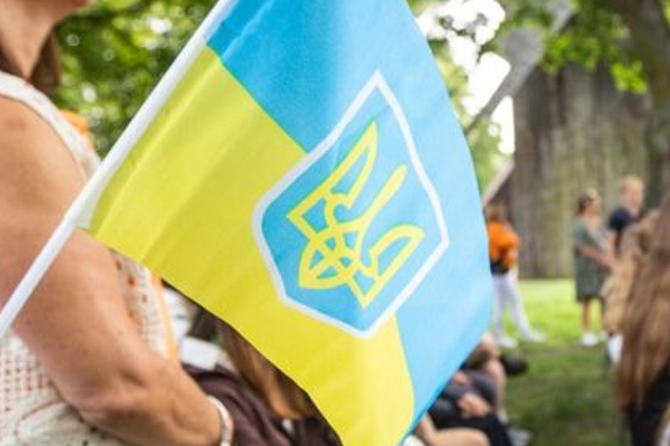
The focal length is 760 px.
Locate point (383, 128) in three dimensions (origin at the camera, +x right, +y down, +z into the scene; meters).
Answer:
(0.07, -0.12, 0.98)

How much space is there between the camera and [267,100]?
88 cm

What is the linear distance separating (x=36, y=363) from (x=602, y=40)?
803 cm

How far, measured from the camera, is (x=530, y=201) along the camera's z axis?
19486 mm

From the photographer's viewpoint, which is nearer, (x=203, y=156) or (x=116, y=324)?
(x=203, y=156)

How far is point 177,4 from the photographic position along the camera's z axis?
26.4 ft

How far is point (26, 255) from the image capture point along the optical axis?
110 cm

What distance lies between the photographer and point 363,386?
937 millimetres

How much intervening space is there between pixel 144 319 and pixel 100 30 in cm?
748

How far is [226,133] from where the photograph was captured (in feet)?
2.83

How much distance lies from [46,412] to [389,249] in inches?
23.2

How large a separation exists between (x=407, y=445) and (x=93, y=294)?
1.60 meters

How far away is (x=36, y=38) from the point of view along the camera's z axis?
1466mm

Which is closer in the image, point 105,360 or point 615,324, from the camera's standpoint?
point 105,360

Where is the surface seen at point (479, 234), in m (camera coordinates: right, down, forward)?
(0.22, 0.02, 1.13)

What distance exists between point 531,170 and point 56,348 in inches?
757

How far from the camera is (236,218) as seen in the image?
2.91 ft

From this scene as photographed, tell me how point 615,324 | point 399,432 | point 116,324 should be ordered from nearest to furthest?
point 399,432, point 116,324, point 615,324

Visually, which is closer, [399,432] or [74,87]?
[399,432]

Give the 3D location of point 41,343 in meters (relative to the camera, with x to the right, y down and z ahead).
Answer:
(-0.40, 0.17, 1.12)

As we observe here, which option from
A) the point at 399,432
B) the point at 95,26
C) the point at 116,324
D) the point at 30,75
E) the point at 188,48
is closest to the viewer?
the point at 188,48

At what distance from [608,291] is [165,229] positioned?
5.14 m

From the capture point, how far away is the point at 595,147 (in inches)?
705
